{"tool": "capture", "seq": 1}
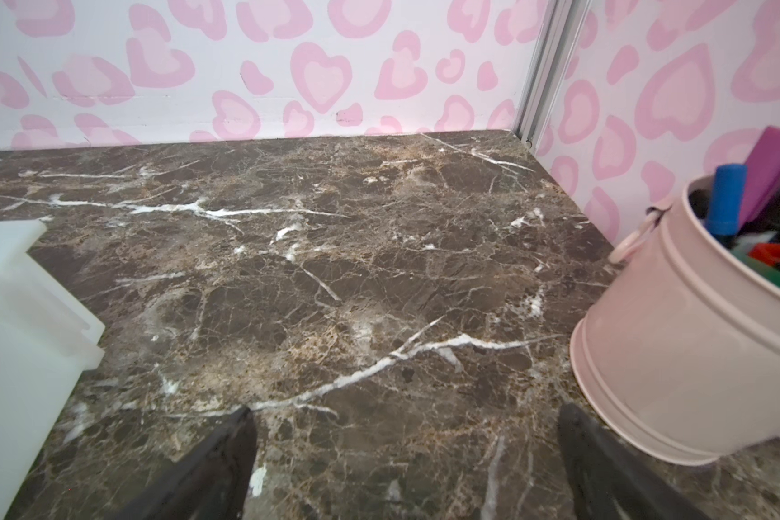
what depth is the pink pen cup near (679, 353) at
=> 0.133 m
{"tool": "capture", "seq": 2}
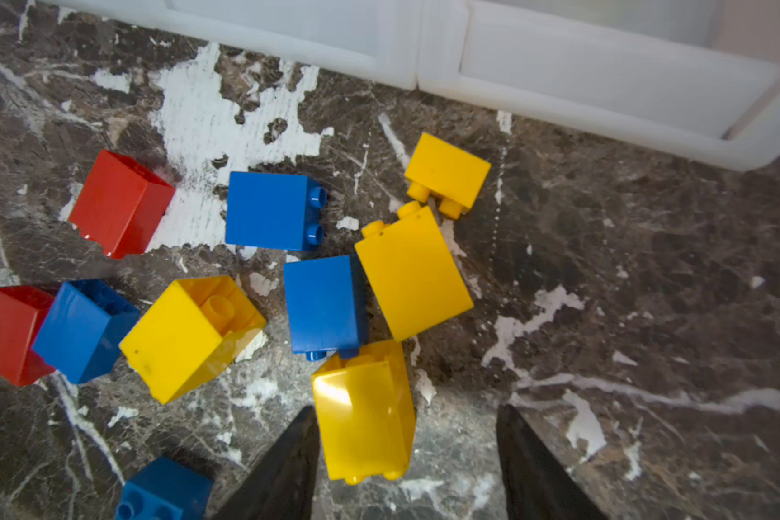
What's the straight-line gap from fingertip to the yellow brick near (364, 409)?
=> 0.028 m
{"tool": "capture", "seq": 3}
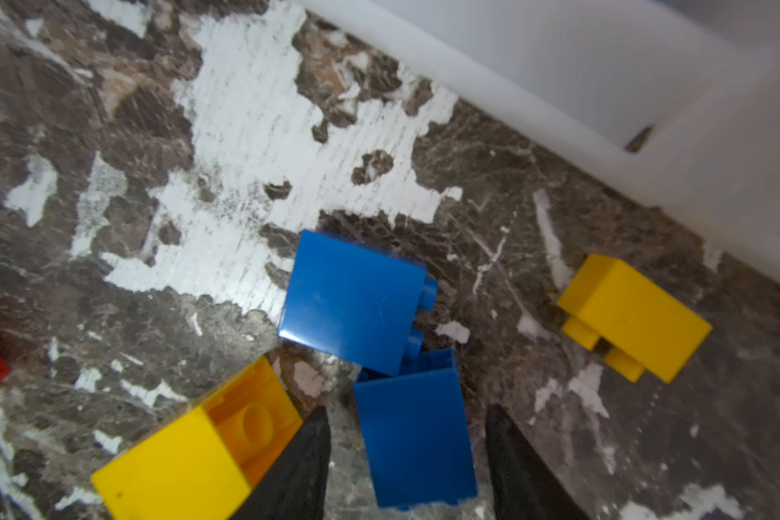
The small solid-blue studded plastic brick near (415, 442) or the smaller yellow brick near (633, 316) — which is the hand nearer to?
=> The small solid-blue studded plastic brick
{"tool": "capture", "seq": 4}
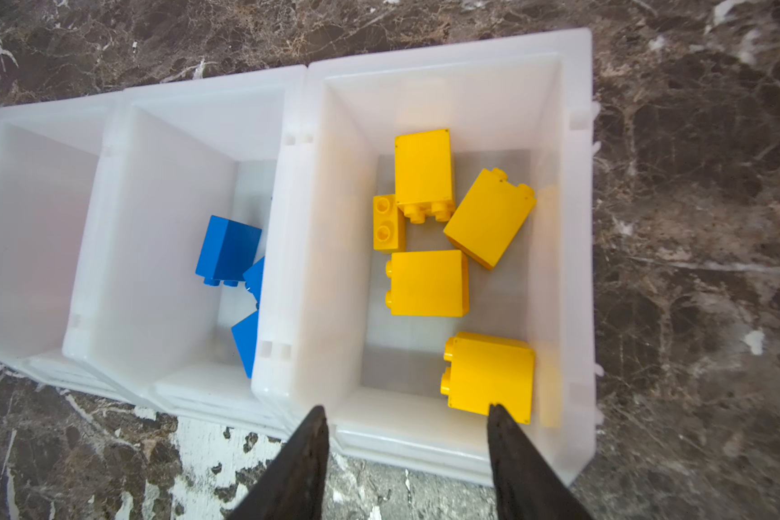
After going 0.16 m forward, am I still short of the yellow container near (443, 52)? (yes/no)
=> No
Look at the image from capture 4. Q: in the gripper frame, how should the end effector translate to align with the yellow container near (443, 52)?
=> Right: 0.018 m, up: 0.098 m
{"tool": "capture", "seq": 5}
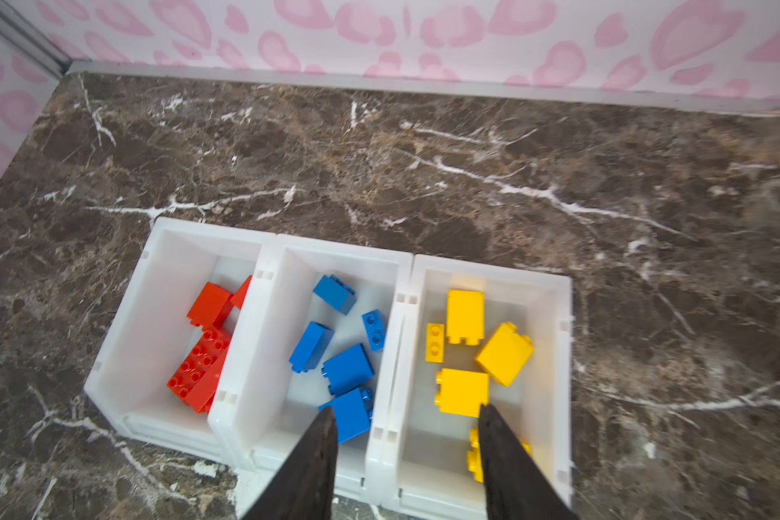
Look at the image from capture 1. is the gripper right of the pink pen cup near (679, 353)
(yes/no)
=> No
